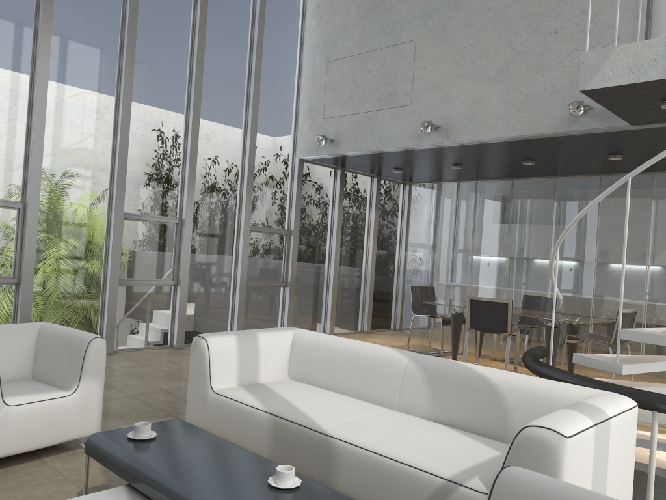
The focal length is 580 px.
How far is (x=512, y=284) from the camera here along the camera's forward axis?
900cm

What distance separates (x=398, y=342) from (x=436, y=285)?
142 centimetres

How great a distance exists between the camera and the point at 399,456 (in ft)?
9.02

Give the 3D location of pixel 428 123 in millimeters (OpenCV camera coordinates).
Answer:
(1098, -1458, 6649)

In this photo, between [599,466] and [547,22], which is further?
[547,22]

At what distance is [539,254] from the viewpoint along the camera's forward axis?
8.76 m

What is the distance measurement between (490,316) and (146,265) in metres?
4.18

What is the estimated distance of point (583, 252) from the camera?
8.28m

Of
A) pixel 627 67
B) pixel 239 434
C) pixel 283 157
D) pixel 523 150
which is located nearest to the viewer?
pixel 239 434

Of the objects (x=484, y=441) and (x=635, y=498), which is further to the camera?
(x=635, y=498)

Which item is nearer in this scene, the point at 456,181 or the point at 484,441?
the point at 484,441

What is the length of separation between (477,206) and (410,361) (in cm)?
641

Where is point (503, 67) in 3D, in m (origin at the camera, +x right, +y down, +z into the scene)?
(1.86, -1.99, 6.29)

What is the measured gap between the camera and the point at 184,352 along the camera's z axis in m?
6.98

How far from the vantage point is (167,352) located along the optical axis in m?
6.91

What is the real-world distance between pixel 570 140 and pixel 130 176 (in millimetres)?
4950

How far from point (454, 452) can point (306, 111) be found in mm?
6467

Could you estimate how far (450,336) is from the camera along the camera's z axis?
9.75 metres

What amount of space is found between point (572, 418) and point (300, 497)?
1143mm

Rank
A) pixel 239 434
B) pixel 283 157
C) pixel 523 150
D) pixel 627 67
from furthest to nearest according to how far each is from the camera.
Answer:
pixel 283 157 → pixel 523 150 → pixel 627 67 → pixel 239 434

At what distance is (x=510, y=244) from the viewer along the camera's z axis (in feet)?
29.7

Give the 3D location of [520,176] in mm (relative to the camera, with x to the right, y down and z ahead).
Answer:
(2882, -1124, 8858)

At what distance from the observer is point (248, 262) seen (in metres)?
8.07
